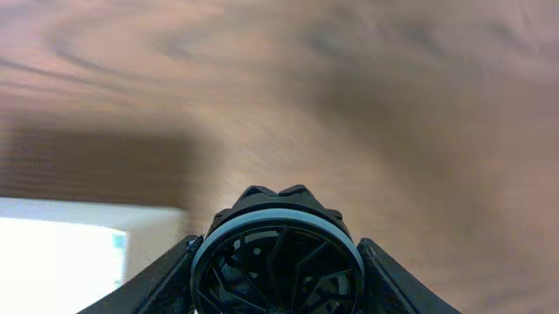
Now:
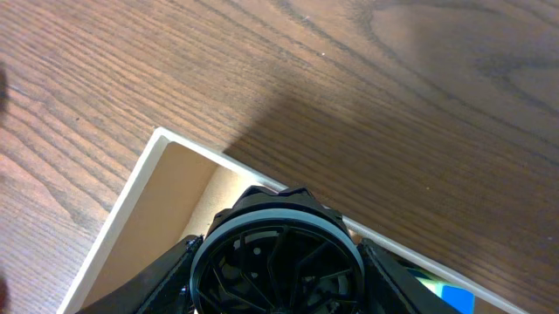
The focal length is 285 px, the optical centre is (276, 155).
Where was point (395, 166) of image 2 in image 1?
[121, 150]
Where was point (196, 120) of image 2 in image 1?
out of view
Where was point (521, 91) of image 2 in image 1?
[194, 57]
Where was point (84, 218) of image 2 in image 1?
out of view
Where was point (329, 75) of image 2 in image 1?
[48, 101]
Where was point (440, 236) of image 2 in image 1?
[172, 189]
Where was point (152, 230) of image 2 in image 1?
out of view
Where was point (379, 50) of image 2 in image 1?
[80, 67]
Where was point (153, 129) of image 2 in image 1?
out of view
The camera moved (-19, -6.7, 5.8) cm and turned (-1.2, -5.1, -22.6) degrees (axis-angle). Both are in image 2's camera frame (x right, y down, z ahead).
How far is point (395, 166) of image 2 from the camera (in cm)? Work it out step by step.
Same point in image 1: (121, 150)
Lens distortion: small
Corrected for the turn = (121, 150) rotated by (1.2, 5.1, 22.6) degrees = (166, 92)
Shift in x = 166 - 395 = -229 px
Pixels from centre = 166 - 276 = -110 px
Depth = (focal length × move right - pixels from centre × move ahead) / shift = (285 × (-19) - (-110) × 5.8) / (-229) = (-5415 - (-638)) / (-229) = -4777 / (-229) = 20.9 cm
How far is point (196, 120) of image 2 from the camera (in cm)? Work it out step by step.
Same point in image 1: out of view, so can't triangulate
Depth by eye ≈ 21.8 cm
